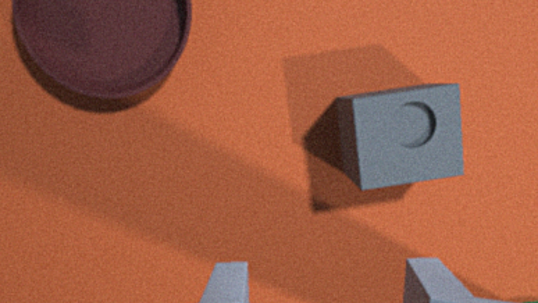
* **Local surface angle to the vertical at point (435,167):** 90°
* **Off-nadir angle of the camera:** 8°
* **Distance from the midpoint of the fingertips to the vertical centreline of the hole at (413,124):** 9cm
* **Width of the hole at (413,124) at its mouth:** 3cm
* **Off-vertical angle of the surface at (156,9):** 90°
